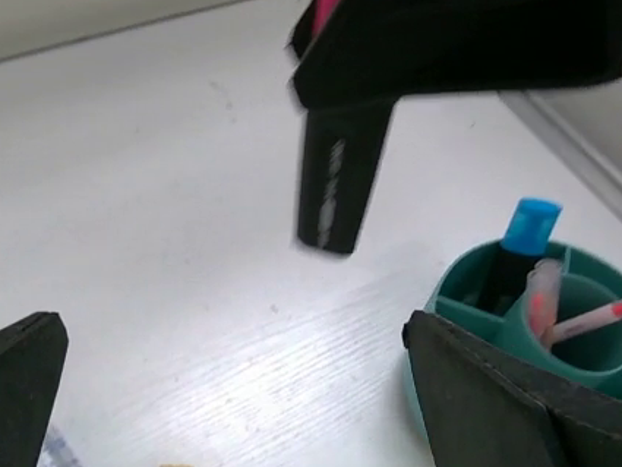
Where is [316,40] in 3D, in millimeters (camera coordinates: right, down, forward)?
(1, -50, 153)

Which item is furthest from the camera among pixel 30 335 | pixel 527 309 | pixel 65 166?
pixel 65 166

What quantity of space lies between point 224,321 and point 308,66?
11.83 inches

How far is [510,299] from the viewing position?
38.9 cm

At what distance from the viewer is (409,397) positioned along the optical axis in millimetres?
389

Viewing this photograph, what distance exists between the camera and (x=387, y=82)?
0.513 feet

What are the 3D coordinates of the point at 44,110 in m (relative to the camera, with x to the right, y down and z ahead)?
(-0.255, -0.118, 0.531)

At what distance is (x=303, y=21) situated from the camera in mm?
166

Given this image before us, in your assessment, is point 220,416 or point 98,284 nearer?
point 220,416

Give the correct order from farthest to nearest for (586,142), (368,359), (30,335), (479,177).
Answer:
(586,142), (479,177), (368,359), (30,335)

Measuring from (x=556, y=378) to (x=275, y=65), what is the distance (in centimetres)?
54.9

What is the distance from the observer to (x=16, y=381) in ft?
0.378

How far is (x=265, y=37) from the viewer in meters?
0.631

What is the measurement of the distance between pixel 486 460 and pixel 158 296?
14.26 inches

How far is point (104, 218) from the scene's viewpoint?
46.8 cm

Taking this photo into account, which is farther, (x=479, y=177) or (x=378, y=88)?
(x=479, y=177)

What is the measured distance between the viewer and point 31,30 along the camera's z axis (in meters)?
0.576

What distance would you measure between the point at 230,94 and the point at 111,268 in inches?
8.89

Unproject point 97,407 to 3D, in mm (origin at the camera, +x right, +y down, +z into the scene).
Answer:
(-147, 120, 377)

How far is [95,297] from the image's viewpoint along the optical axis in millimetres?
425

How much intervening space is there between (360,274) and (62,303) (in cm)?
23.5

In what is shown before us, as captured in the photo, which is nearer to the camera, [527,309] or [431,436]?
[431,436]

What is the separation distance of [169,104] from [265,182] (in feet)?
0.440
